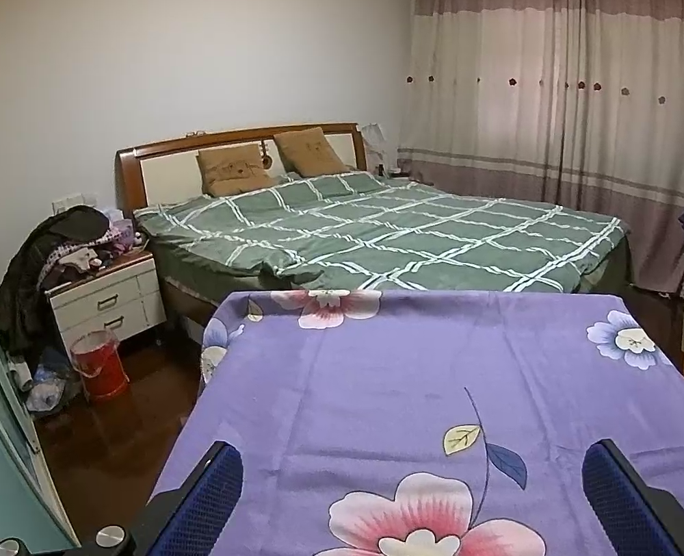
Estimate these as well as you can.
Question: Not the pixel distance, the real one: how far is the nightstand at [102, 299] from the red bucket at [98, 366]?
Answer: Around 0.34 meters.

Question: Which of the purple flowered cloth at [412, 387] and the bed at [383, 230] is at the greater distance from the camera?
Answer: The bed, it's more distant.

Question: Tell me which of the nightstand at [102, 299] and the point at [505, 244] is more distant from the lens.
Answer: The nightstand at [102, 299] is the farther one.

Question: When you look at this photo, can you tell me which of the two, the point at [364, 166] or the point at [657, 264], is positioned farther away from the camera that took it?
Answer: The more distant is the point at [364, 166].

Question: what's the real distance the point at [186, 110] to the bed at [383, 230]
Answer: approx 1.52 meters

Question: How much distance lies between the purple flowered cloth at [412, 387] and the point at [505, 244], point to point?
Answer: I'd say 1.25 meters.

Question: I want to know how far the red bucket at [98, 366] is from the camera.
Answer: 1.65 meters from the camera.

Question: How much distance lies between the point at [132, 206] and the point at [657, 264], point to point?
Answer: Best guess: 3.46 meters.

